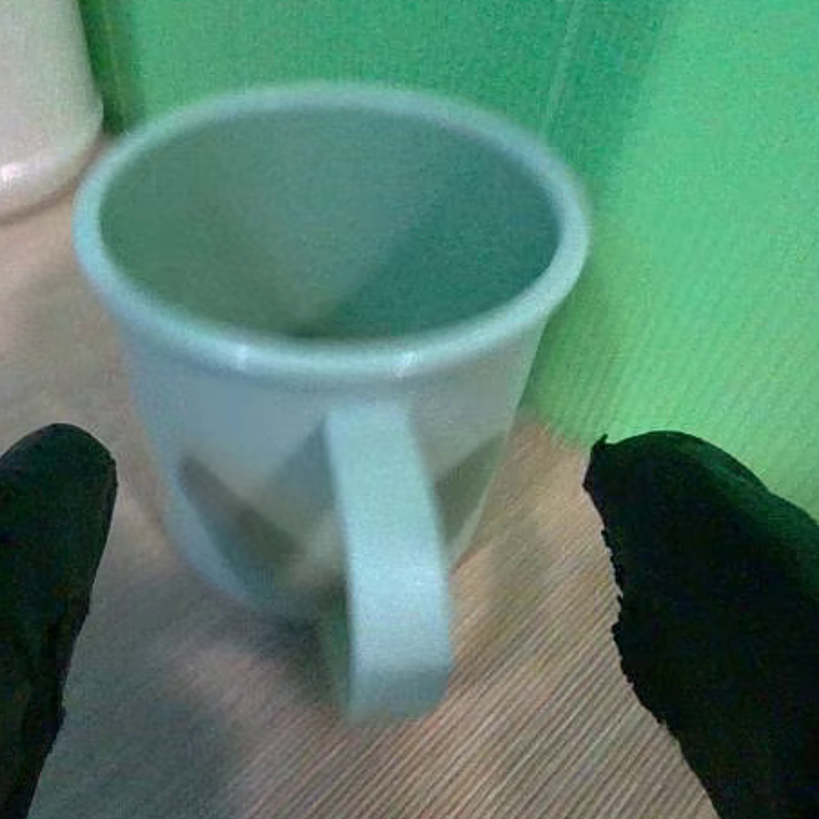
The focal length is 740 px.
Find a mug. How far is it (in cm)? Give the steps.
Position in the image: (378, 280)
Opposite edges: (214, 585), (377, 86)
Apparent size = √((377 - 214)² + (585 - 86)²) = 525 px
Physical size ≈ 11.4 cm
Distance = focal length · physical size / apparent size = 740 · 11.4 / 525 = 16.1 cm
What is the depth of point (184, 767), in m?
0.14
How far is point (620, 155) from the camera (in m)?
0.14
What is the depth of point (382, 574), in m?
0.09
